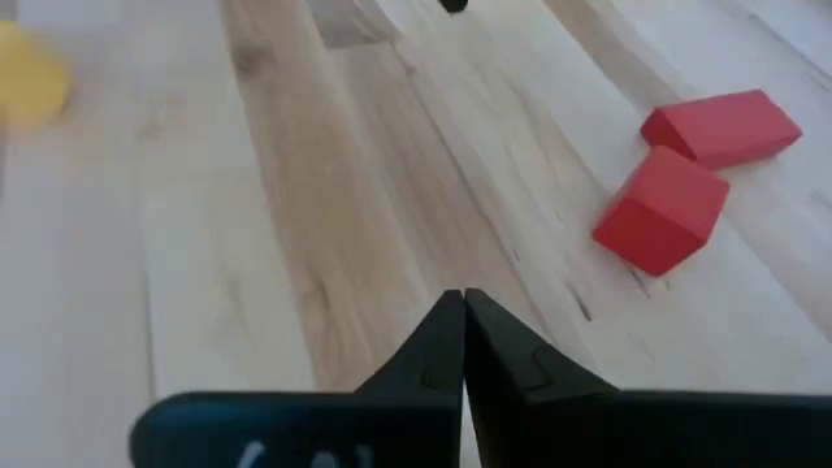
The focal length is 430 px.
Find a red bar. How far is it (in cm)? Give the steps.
Position in the image: (722, 128)
Edges: (648, 144), (792, 119)
Size in pixels = sqrt((792 - 648)^2 + (144 - 119)^2) = 146 px
Physical size: about 6.2 cm
Depth = focal length * physical size / size in pixels = 430 * 6.2 / 146 = 18.3 cm
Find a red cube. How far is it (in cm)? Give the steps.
Position in the image: (663, 208)
Edges: (629, 263), (700, 165)
Size in pixels = sqrt((700 - 629)^2 + (263 - 165)^2) = 121 px
Physical size: about 4.2 cm
Depth = focal length * physical size / size in pixels = 430 * 4.2 / 121 = 14.9 cm
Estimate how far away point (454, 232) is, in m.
0.16
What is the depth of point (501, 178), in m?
0.18
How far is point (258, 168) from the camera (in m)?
0.17
